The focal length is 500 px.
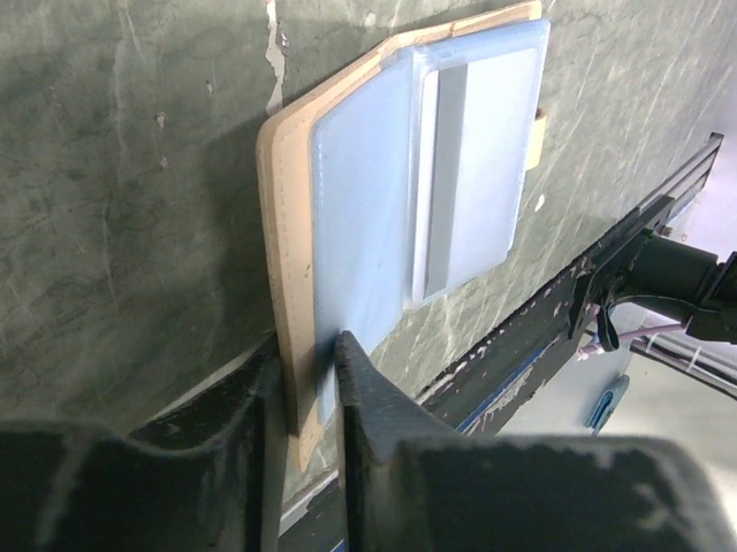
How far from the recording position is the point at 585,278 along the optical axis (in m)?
0.39

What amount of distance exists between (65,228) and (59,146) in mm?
16

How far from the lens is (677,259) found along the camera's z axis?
0.43m

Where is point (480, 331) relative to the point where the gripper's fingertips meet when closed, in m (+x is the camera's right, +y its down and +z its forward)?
(0.080, 0.014, 0.141)

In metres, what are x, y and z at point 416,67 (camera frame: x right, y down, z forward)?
(0.014, -0.062, 0.149)

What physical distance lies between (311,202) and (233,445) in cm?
6.4

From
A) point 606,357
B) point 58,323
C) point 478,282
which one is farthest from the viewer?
point 606,357

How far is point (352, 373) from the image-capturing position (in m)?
0.11

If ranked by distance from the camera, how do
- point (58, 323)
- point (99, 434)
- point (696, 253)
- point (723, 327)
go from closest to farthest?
point (99, 434), point (58, 323), point (723, 327), point (696, 253)

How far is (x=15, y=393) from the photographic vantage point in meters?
0.10

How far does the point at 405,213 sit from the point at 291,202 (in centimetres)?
6.8

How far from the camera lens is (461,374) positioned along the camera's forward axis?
0.29m

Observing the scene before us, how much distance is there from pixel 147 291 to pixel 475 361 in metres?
0.22

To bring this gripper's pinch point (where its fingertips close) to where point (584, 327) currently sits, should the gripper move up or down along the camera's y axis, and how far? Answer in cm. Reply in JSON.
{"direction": "down", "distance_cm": 2.7}

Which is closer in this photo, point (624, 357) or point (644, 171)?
point (644, 171)

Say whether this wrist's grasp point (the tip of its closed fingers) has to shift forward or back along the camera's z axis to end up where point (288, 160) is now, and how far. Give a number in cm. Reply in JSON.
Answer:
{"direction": "back", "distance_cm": 4.0}

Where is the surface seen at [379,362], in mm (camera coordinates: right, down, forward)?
(4, 37, 215)

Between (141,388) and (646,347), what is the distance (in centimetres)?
79.4

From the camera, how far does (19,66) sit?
80 millimetres

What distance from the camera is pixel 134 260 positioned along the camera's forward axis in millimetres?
109

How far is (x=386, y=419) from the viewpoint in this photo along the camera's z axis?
0.08 m

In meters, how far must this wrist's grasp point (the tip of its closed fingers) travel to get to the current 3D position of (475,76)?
0.10

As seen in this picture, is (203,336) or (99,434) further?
(203,336)

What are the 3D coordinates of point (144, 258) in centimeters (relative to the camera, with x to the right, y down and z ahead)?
(-5.2, -0.4, 11.1)

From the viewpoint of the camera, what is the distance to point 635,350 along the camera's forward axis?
770 mm

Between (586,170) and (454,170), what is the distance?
17.4 centimetres
